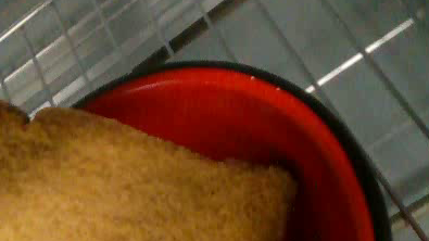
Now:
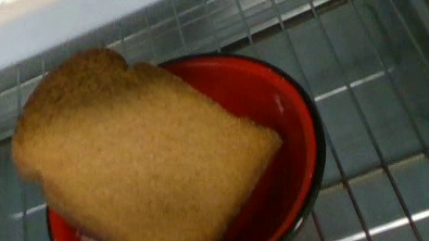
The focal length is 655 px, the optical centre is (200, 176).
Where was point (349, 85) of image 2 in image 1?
[364, 50]
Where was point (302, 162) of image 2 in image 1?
[345, 223]
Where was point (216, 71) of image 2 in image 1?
[168, 93]
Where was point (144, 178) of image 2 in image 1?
out of view
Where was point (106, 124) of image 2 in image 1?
[16, 222]
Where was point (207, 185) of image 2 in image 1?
out of view
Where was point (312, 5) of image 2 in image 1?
out of view
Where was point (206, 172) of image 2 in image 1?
out of view
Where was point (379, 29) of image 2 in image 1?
out of view
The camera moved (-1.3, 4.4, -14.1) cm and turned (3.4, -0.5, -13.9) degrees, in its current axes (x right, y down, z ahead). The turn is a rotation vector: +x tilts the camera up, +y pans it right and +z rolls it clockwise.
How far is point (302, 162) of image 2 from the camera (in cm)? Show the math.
In image 1: (345, 223)
Lens distortion: small
Corrected for the turn = (345, 223) rotated by (-3.4, 0.5, 13.9) degrees = (332, 297)
Shift in y = 297 - 162 = 135 px
Pixels from centre = 297 - 176 = 121 px
Depth = (focal length · move down - pixels from centre · move ahead) / shift = (655 · 4.4 - 121 · (-14.1)) / 135 = (2882 - (-1706.1)) / 135 = 4588.1 / 135 = 34.0 cm
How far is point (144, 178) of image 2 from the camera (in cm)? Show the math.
In image 1: out of view, so can't triangulate
Depth ≈ 36.2 cm
